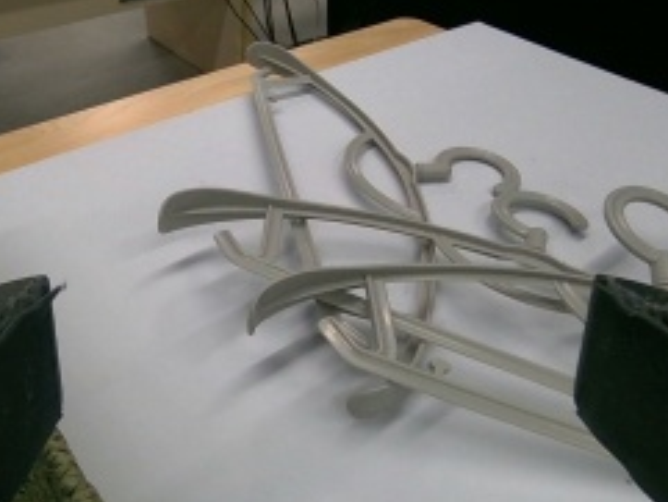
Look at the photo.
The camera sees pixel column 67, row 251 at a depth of 36.5 cm.
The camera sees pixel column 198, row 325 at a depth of 33.0 cm.
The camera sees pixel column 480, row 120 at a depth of 54.4 cm.
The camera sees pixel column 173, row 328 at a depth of 32.6 cm.
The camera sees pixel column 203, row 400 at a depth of 29.2 cm.
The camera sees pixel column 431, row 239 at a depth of 40.4 cm.
